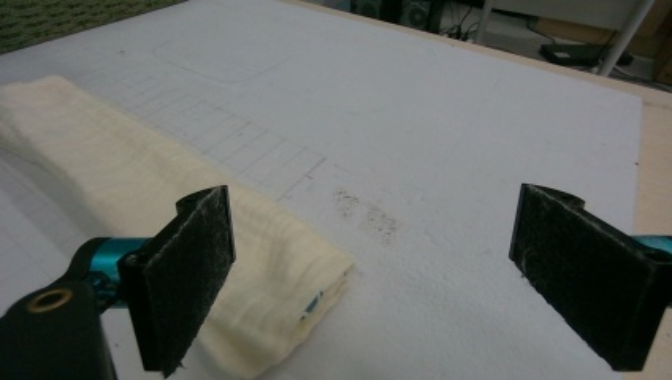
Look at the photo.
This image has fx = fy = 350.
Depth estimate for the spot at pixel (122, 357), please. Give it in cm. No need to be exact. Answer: 15cm
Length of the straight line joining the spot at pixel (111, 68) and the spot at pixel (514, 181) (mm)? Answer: 391mm
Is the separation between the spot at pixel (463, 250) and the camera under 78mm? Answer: nope
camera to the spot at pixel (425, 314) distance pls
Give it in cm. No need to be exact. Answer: 17cm
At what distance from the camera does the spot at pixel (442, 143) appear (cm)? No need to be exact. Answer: 27cm
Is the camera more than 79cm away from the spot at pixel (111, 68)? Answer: nope
